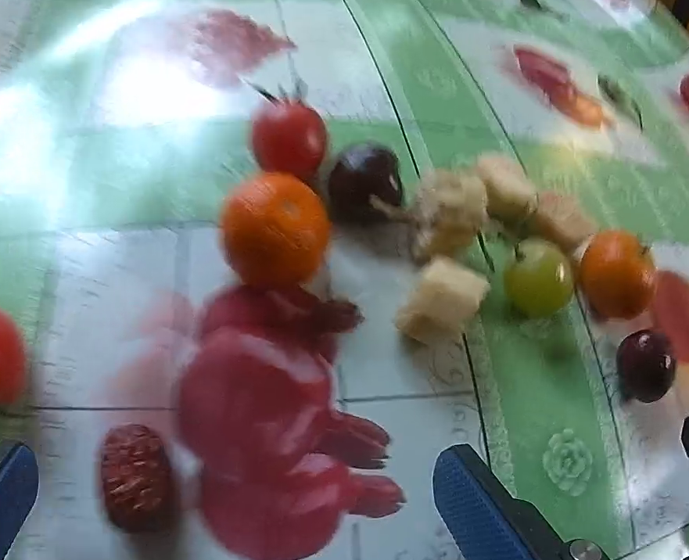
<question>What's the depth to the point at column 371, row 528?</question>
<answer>12.3 cm</answer>
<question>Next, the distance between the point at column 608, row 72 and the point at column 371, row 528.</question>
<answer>39.3 cm</answer>
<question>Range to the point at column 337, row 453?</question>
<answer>13.3 cm</answer>
